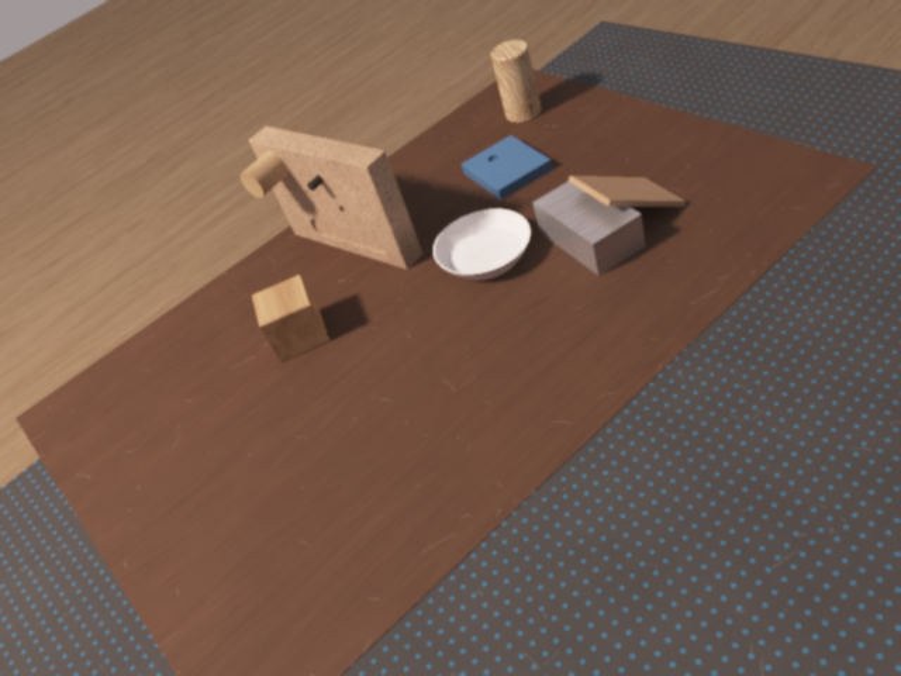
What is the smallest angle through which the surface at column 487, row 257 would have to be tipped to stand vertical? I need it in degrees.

90 degrees

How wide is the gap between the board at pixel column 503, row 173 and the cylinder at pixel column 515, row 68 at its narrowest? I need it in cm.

4.1 centimeters

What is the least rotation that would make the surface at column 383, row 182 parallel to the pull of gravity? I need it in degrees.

0 degrees

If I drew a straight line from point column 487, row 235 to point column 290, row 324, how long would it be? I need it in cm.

20.0 centimeters

